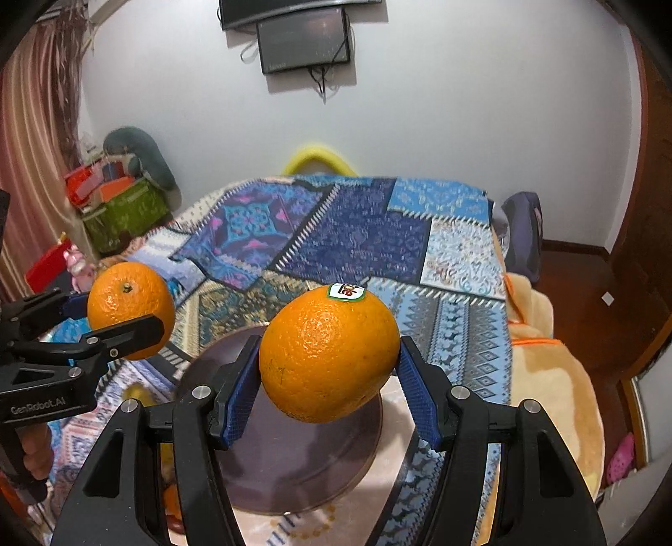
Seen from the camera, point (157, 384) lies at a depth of 23.1 cm.
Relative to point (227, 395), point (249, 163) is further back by 116.3 cm.
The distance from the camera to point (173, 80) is 91.5 cm.
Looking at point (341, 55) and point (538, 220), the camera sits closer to point (341, 55).
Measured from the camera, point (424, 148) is 105.0 cm away.
